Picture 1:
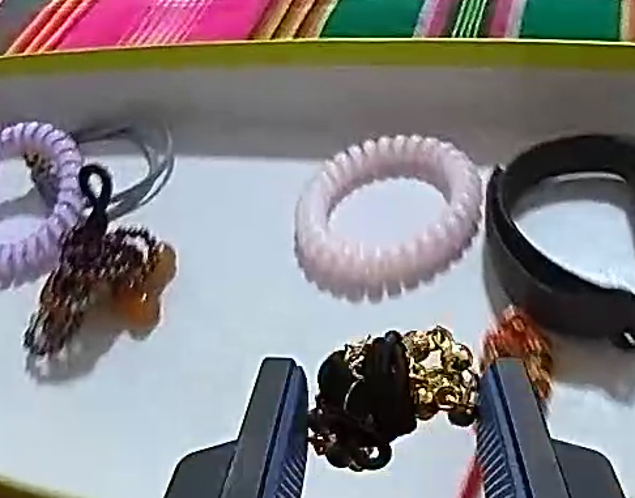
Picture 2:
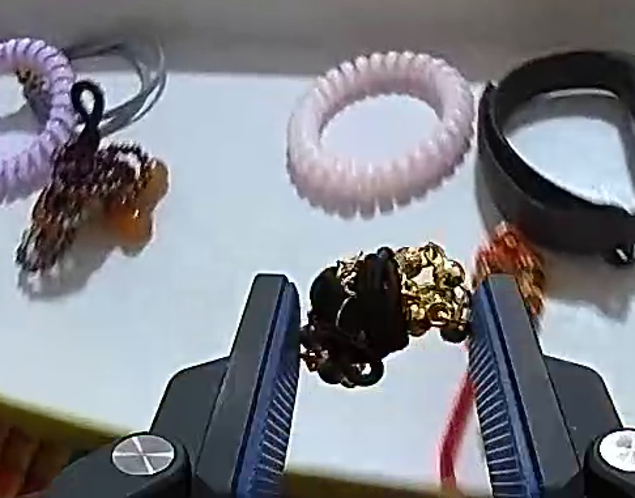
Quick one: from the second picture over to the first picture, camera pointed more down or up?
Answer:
Up
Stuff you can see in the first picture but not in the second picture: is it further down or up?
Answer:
Up
